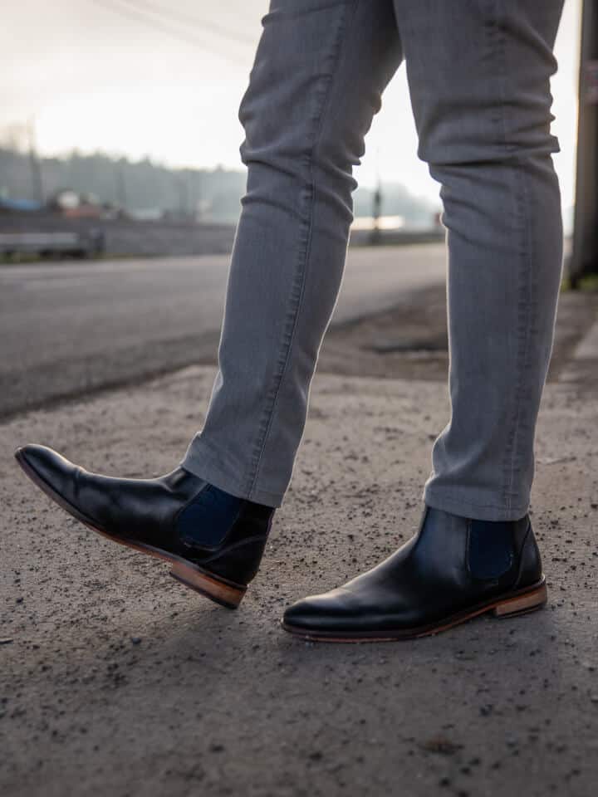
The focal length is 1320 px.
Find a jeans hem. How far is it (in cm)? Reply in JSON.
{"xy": [473, 507], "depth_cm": 140.1}
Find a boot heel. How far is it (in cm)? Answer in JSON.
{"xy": [208, 585], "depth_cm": 145.0}
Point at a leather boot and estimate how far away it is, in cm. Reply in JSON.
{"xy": [430, 584], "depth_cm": 141.0}
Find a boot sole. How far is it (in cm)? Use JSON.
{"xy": [494, 606], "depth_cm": 144.1}
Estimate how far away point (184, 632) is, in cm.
142.8
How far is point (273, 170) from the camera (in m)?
1.449
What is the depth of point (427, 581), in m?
1.412
